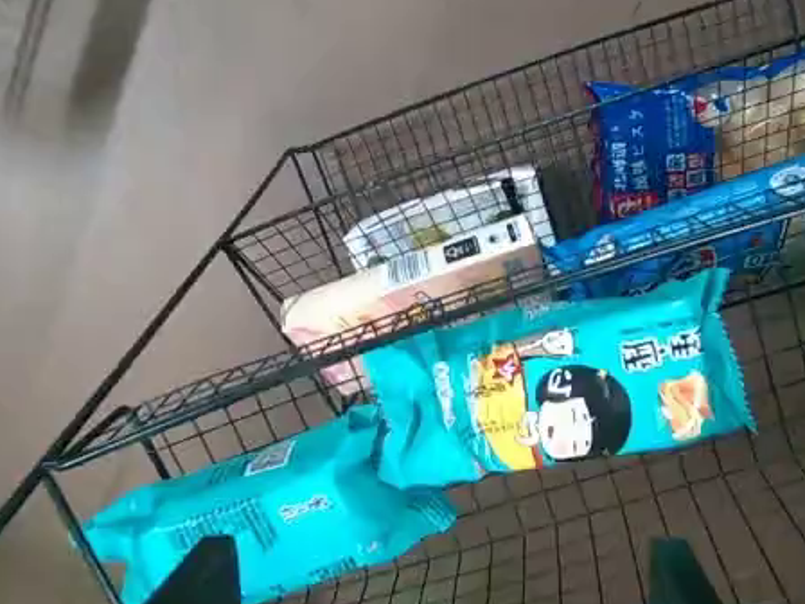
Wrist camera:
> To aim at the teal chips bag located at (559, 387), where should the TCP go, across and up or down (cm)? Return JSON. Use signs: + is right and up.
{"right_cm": 3.1, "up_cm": 2.0}
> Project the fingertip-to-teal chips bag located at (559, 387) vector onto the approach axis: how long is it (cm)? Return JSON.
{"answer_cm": 6.3}
